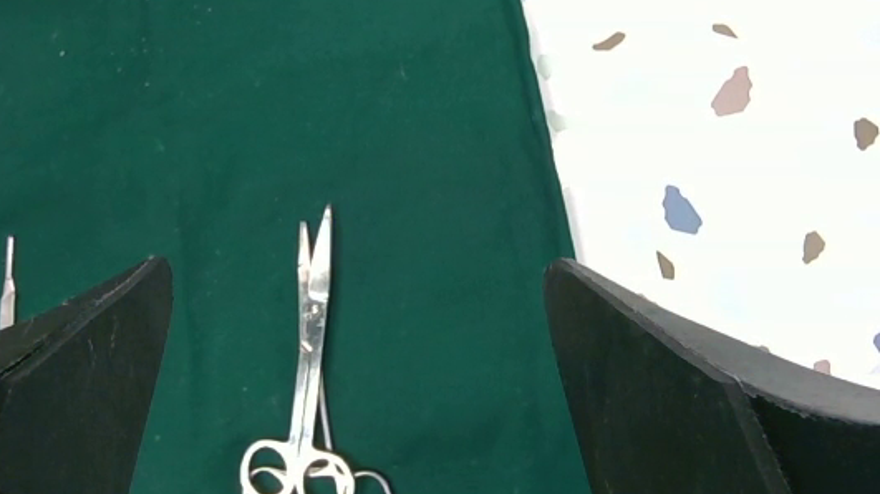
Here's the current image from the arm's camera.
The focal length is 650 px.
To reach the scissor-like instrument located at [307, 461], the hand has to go left.
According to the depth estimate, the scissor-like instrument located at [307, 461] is 29 cm from the camera.
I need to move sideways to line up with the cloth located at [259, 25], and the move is 5 cm to the left.
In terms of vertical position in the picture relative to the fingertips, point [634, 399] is further down.
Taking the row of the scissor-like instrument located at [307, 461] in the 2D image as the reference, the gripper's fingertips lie above it.
